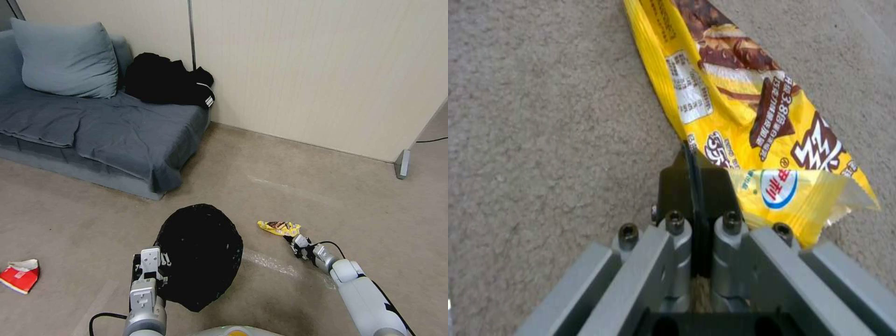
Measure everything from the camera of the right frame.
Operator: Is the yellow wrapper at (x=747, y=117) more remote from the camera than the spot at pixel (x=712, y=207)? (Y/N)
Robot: Y.
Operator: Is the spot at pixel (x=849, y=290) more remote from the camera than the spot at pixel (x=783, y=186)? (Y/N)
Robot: N.
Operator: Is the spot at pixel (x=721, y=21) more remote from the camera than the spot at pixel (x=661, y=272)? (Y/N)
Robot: Y.
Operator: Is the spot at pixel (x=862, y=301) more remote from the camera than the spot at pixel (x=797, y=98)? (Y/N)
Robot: N.
